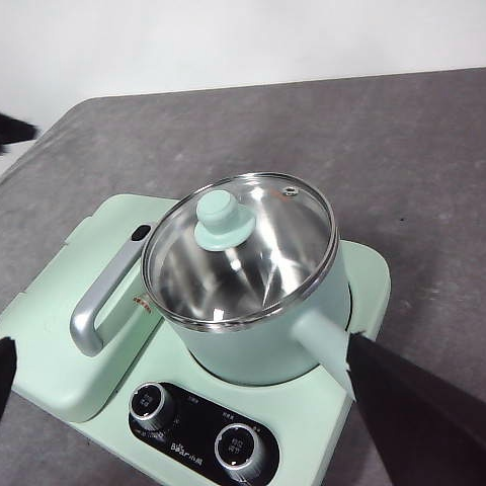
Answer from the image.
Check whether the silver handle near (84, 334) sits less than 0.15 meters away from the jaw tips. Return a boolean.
false
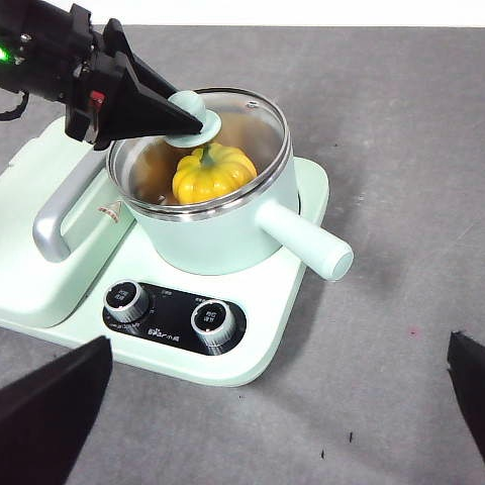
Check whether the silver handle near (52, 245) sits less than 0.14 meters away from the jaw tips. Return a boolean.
false
